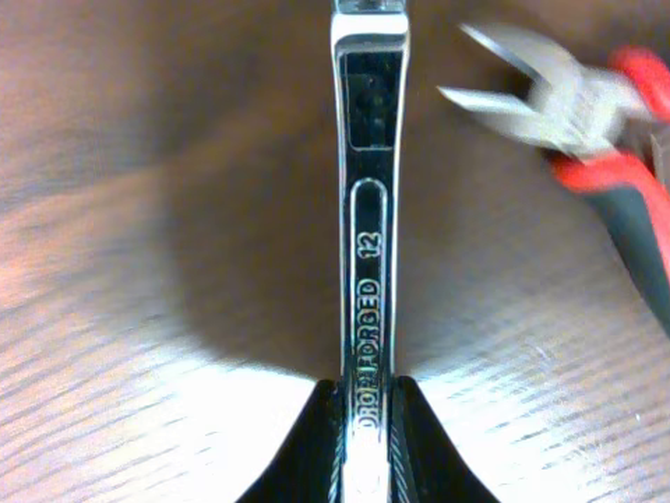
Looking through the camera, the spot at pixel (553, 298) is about 9.7 cm away.
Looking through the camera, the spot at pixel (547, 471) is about 11.1 cm away.
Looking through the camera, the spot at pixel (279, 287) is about 9.8 cm away.
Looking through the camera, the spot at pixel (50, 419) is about 10.9 cm away.
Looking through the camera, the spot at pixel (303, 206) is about 9.2 cm away.
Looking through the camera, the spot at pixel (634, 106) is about 7.9 cm away.
